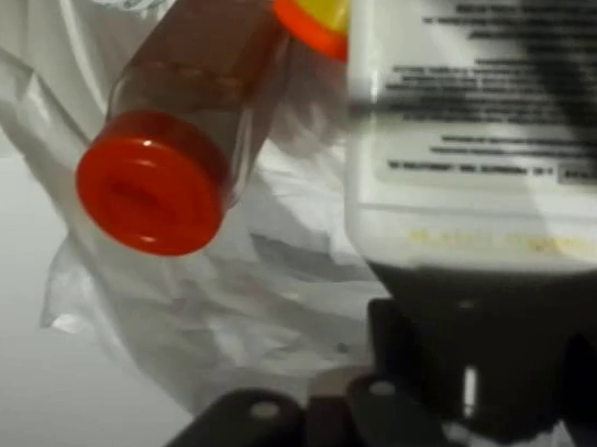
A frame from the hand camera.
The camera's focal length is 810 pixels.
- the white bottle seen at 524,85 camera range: 12.8 cm
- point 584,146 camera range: 13.1 cm
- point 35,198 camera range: 40.9 cm
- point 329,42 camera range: 25.6 cm
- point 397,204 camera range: 13.7 cm
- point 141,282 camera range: 29.3 cm
